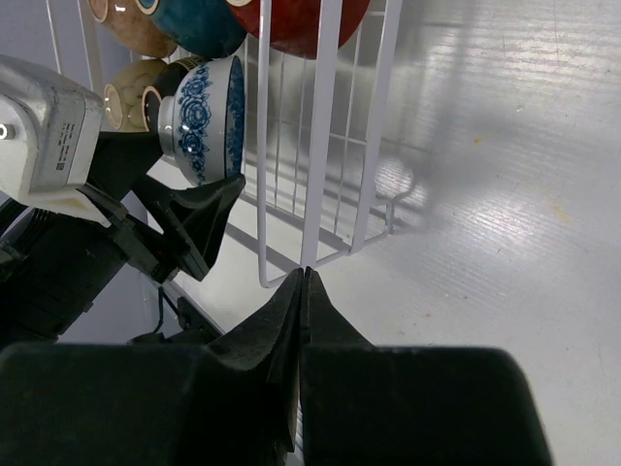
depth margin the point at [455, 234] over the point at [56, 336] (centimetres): 8.6
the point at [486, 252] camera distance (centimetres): 27.7
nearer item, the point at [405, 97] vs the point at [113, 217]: point at [113, 217]
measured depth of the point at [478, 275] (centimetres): 28.6
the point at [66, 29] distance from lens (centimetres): 59.2
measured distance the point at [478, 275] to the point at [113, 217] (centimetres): 24.6
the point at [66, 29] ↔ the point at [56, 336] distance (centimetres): 59.3
